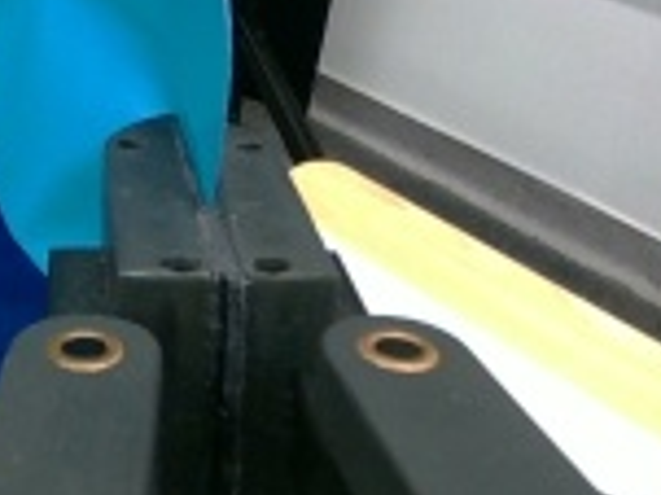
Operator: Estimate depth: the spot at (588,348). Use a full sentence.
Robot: Along the camera's viewing axis, the spot at (588,348) is 58.4 centimeters out.
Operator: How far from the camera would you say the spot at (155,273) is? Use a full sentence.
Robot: The camera is separated from the spot at (155,273) by 7.9 centimeters.
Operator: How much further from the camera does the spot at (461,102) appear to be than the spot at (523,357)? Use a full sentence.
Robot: The depth of the spot at (461,102) exceeds that of the spot at (523,357) by 119.2 centimeters.
